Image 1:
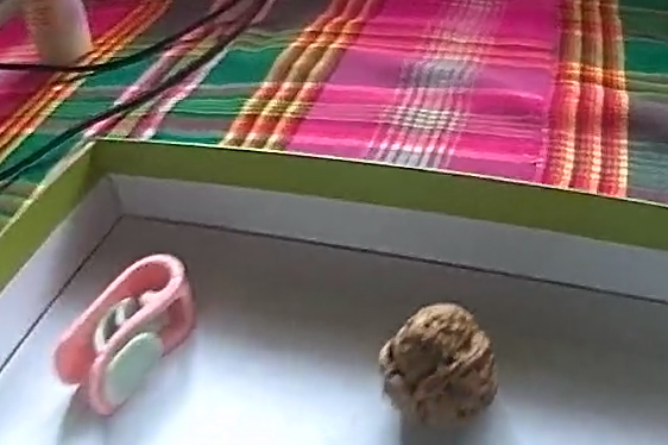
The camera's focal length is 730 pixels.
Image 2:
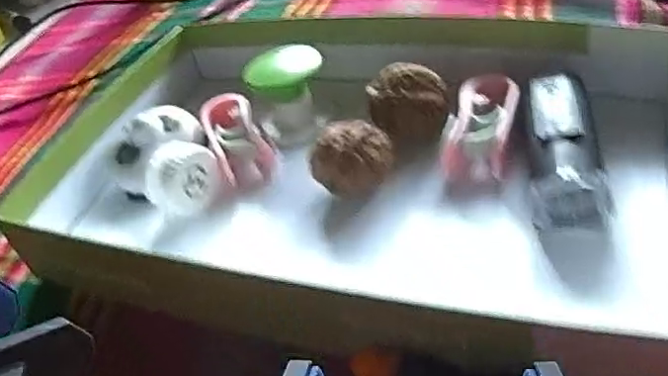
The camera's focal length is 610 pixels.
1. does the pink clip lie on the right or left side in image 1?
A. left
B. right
A
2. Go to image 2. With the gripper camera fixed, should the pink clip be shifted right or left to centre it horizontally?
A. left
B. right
A
